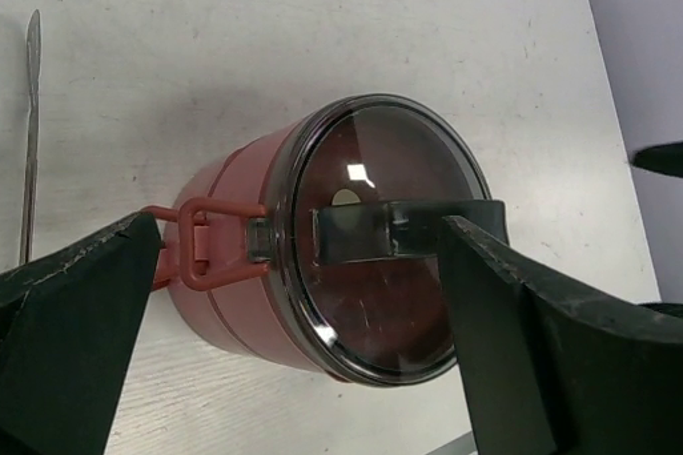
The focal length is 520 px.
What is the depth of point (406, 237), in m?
0.213
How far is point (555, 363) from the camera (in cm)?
7.5
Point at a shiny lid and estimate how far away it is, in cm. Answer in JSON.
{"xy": [381, 152], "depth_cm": 26.1}
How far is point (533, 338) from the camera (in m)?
0.083
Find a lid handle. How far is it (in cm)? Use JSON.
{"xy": [393, 229], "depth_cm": 21.1}
